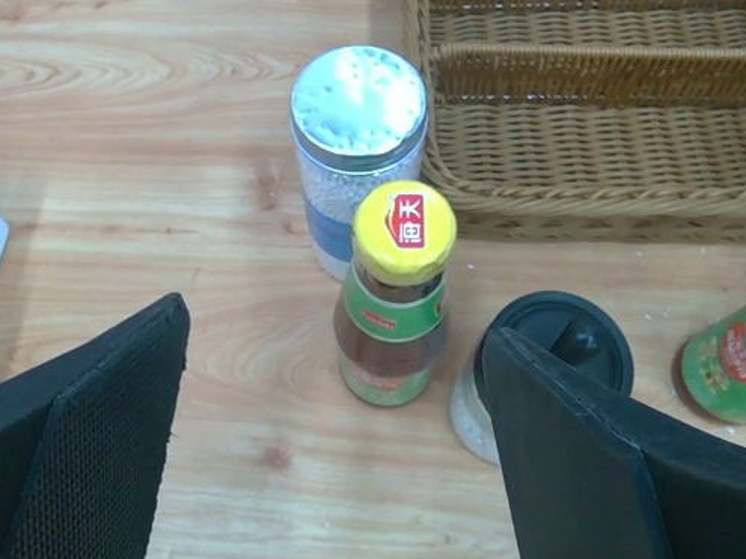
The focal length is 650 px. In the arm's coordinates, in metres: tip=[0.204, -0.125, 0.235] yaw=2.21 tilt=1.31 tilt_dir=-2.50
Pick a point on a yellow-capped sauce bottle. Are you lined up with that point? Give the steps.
Yellow-capped sauce bottle: at (391, 305)
Spot straight below the gripper: (345, 471)
Offset right in the picture: about 0.017 m
Offset up in the picture: about 0.035 m
Picture right, in the arm's axes = (cos(yaw), sin(yaw)) = (cos(2.21), sin(2.21)) = (-0.597, 0.803)
Picture up, in the arm's axes = (-sin(yaw), cos(yaw)) = (-0.803, -0.597)
Move = offset right * picture right + offset up * picture up = 0.017 * (-0.597, 0.803) + 0.035 * (-0.803, -0.597) = (-0.038, -0.007) m
Target = tip + move = (0.204, -0.125) + (-0.038, -0.007) = (0.166, -0.132) m
Length of the move = sqrt((-0.038)^2 + (-0.007)^2) = 0.039 m
Lined up (within 0.02 m)? 0.039 >= 0.02, so no
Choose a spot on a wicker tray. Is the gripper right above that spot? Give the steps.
Wicker tray: at (666, 109)
Spot straight below the gripper: (345, 471)
Offset right in the picture: about 0.211 m
Offset up in the picture: about 0.229 m
Picture right, in the arm's axes = (cos(yaw), sin(yaw)) = (cos(2.21), sin(2.21)) = (-0.597, 0.803)
Picture up, in the arm's axes = (-sin(yaw), cos(yaw)) = (-0.803, -0.597)
Move = offset right * picture right + offset up * picture up = 0.211 * (-0.597, 0.803) + 0.229 * (-0.803, -0.597) = (-0.310, 0.033) m
Target = tip + move = (0.204, -0.125) + (-0.310, 0.033) = (-0.106, -0.092) m
Length of the move = sqrt((-0.310)^2 + 0.033^2) = 0.312 m
Lined up (within 0.02 m)? 0.312 >= 0.02, so no
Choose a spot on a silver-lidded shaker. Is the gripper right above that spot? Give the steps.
Silver-lidded shaker: at (360, 100)
Spot straight below the gripper: (345, 471)
Offset right in the picture: about 0.008 m
Offset up in the picture: about 0.128 m
Picture right, in the arm's axes = (cos(yaw), sin(yaw)) = (cos(2.21), sin(2.21)) = (-0.597, 0.803)
Picture up, in the arm's axes = (-sin(yaw), cos(yaw)) = (-0.803, -0.597)
Move = offset right * picture right + offset up * picture up = 0.008 * (-0.597, 0.803) + 0.128 * (-0.803, -0.597) = (-0.108, -0.070) m
Target = tip + move = (0.204, -0.125) + (-0.108, -0.070) = (0.096, -0.195) m
Length of the move = sqrt((-0.108)^2 + (-0.070)^2) = 0.129 m
Lined up (within 0.02 m)? 0.129 >= 0.02, so no
